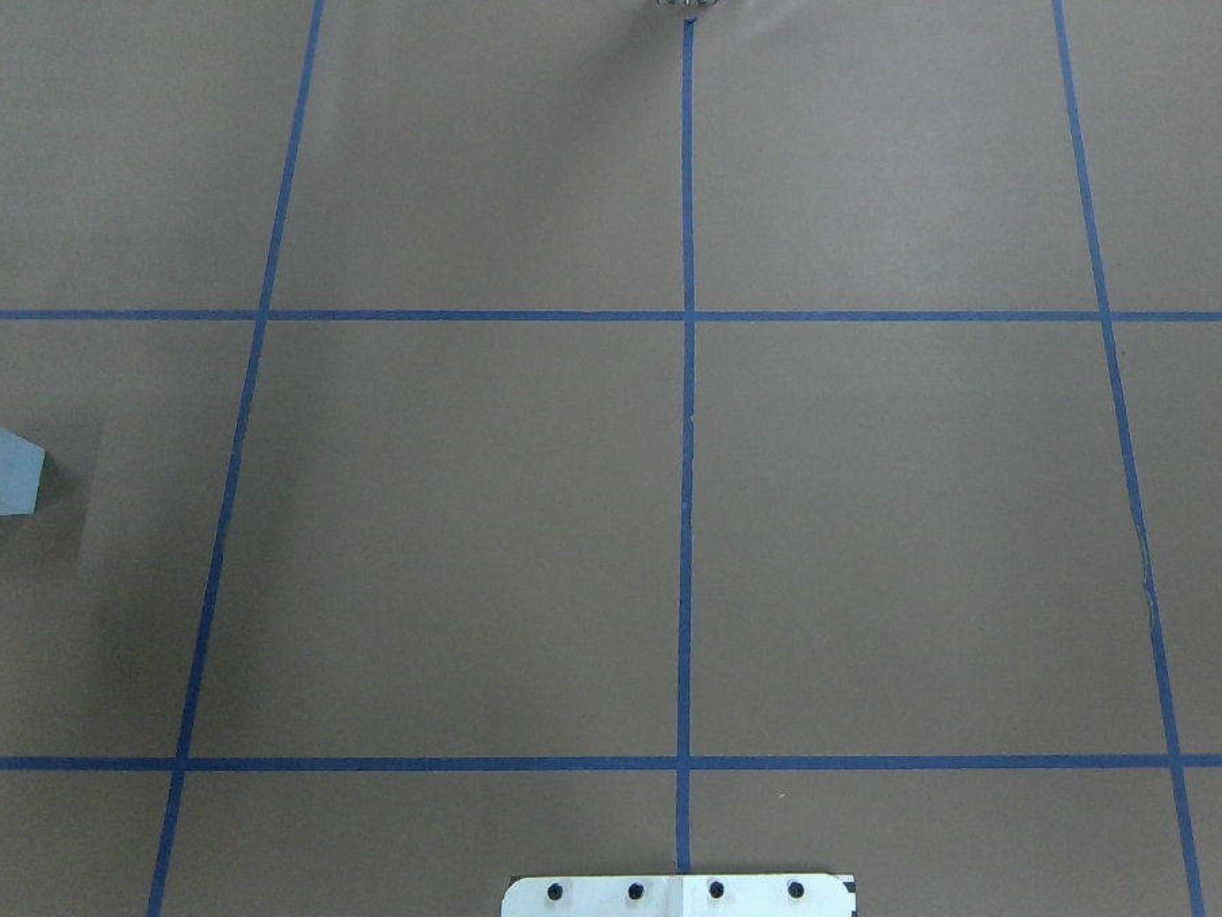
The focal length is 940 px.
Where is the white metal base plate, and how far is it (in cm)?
(687, 896), 70.5 cm
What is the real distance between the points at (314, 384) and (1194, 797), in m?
0.836
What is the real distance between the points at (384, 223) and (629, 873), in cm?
64.1
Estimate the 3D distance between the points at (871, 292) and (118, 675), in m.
0.740
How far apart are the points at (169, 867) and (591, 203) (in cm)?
67.7
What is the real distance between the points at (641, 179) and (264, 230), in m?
0.377
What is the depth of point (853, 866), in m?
0.733
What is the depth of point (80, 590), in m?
0.797
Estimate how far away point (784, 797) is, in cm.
75.0
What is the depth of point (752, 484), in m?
0.845
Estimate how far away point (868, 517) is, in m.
0.830
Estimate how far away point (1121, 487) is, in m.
0.846
